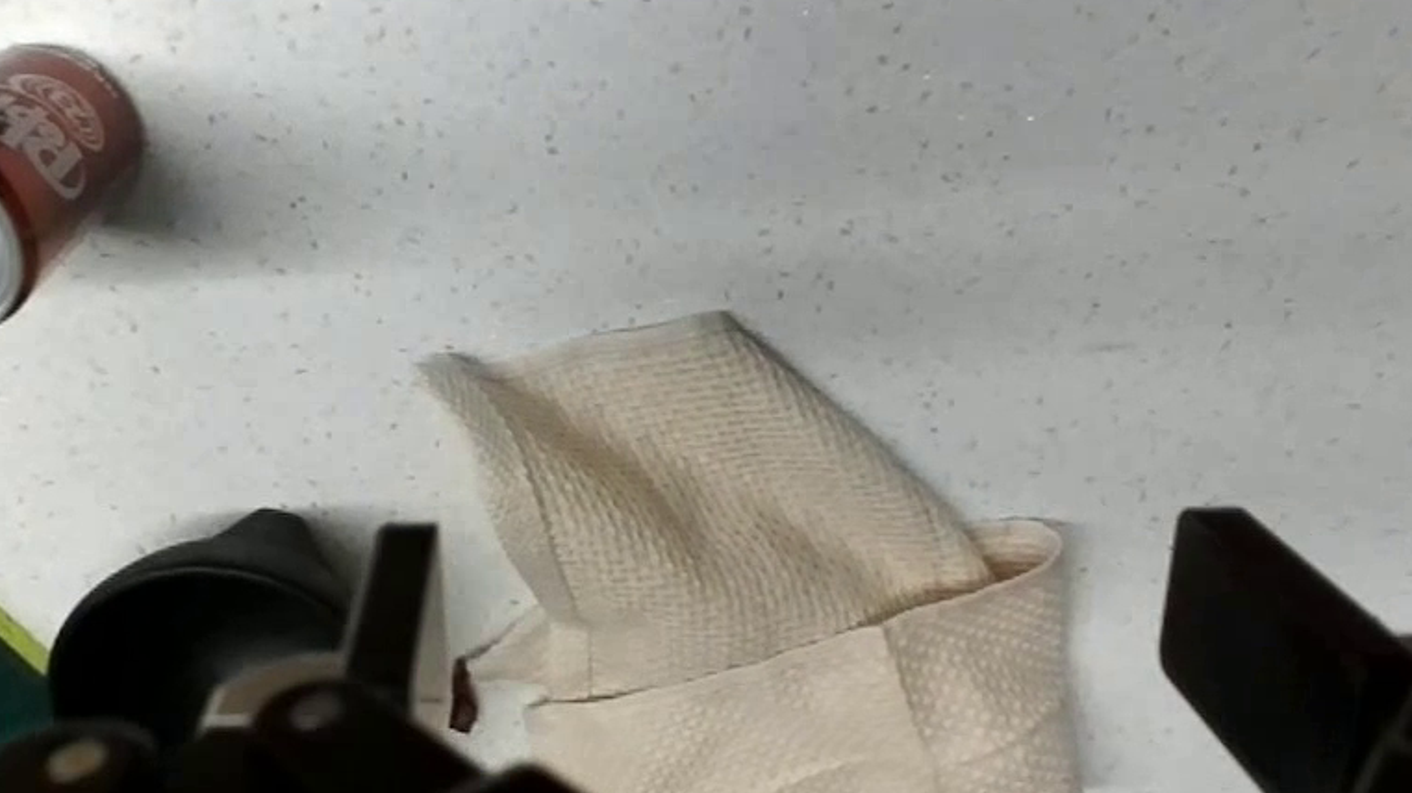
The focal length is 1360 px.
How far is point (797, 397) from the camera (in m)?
0.459
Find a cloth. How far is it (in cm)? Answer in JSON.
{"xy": [790, 641], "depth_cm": 49.4}
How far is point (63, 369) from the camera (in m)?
0.474
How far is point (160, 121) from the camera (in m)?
0.432
